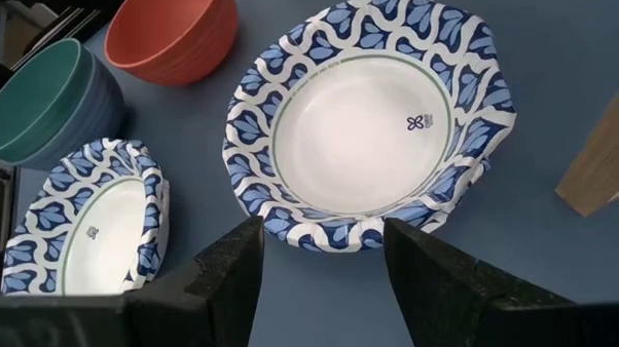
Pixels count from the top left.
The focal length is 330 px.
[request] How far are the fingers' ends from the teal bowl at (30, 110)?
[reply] The gap is 44.5 cm.
